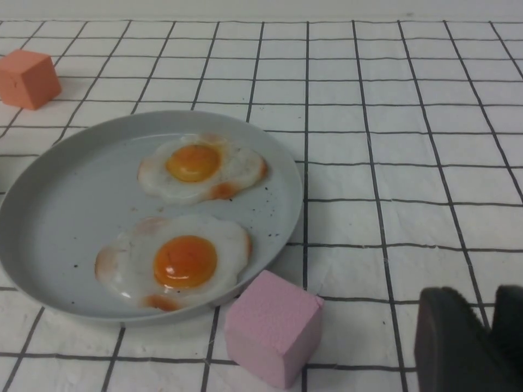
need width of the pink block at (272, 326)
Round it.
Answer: 5cm
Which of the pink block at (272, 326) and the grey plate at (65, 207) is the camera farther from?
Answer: the grey plate
